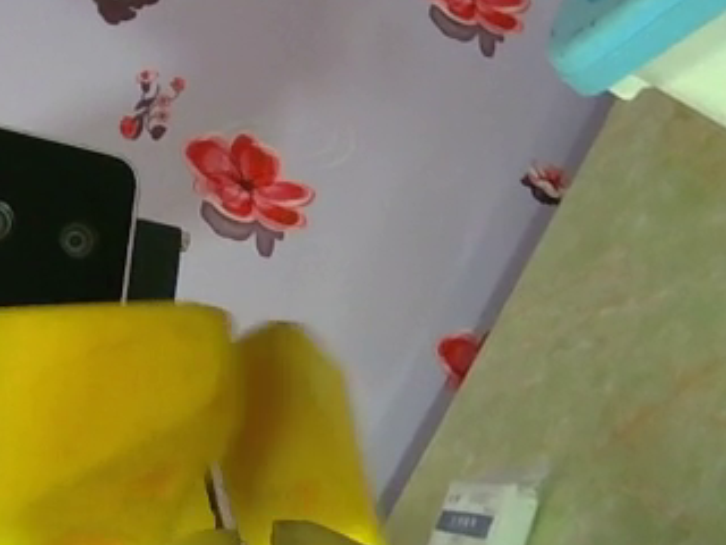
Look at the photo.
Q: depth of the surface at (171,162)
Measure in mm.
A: 729 mm
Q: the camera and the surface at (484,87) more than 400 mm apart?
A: Yes
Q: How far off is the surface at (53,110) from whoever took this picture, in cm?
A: 70.1 cm
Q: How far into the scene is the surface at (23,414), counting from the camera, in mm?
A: 95 mm
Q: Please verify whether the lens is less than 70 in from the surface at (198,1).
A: Yes
